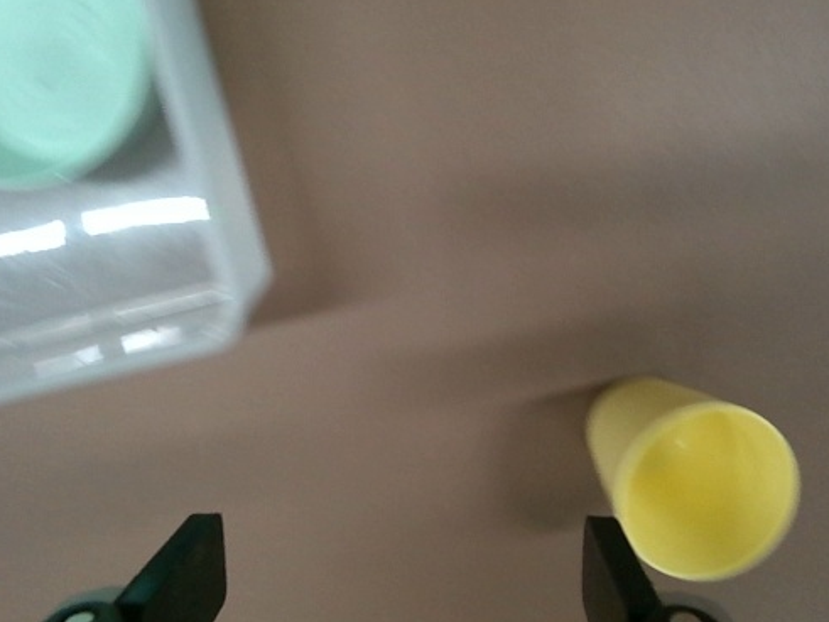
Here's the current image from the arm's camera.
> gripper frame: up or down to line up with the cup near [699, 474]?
Down.
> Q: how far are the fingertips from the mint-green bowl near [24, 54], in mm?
295 mm.
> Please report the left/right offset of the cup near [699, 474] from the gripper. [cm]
13.8 cm right.
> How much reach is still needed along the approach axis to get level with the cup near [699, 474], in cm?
15.9 cm.
